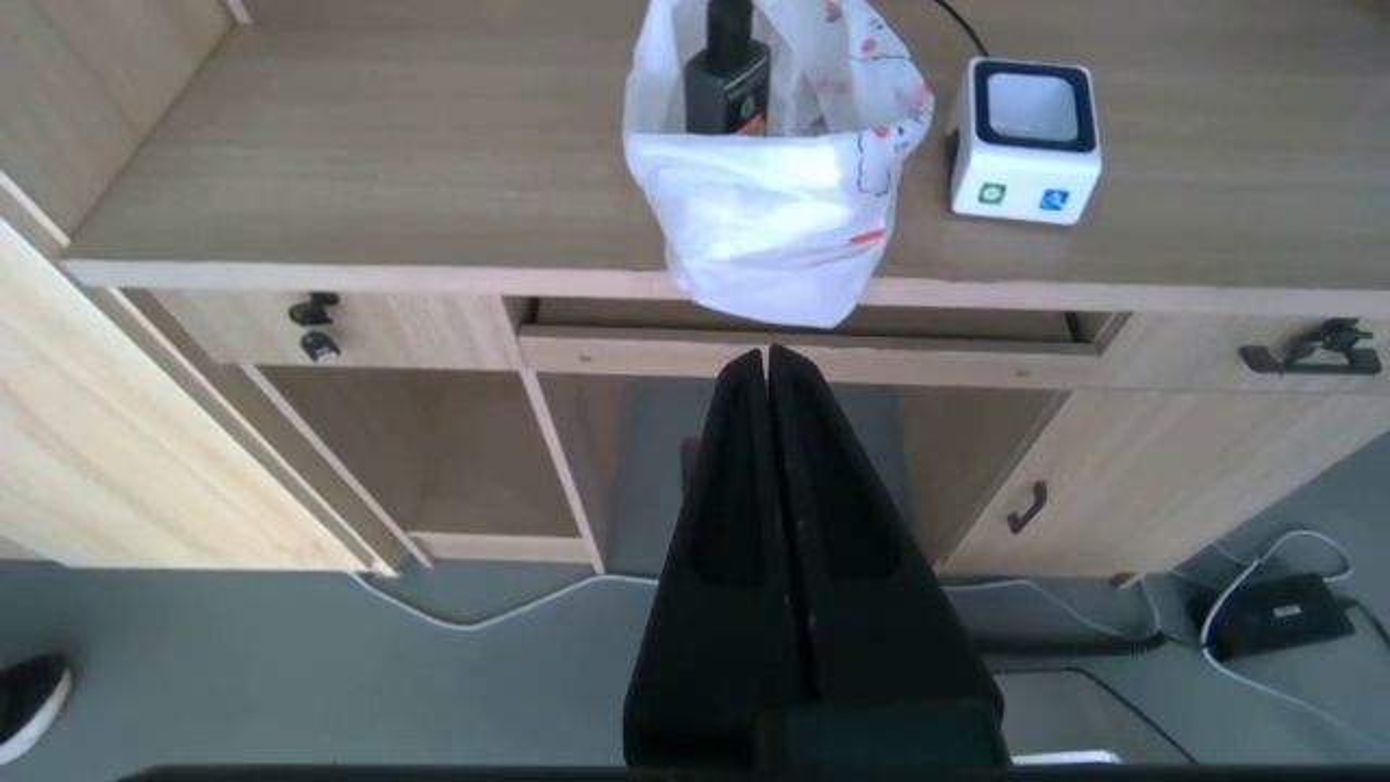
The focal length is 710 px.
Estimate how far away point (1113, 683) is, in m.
1.039
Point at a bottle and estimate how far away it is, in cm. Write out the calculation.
Pixel: (730, 68)
Endpoints: (685, 67), (769, 67)
Apparent span = 769 - 685 = 84 px
True span ≈ 6.4 cm
Depth = focal length * true span / apparent span = 710 * 6.4 / 84 = 54.1 cm
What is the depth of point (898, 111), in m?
0.543
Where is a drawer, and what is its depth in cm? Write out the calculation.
Pixel: (394, 329)
Endpoints: (185, 327), (513, 332)
Apparent span = sqrt((513 - 185)^2 + (332 - 327)^2) = 328 px
True span ≈ 29.6 cm
Depth = focal length * true span / apparent span = 710 * 29.6 / 328 = 64.1 cm
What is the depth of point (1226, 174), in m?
0.557
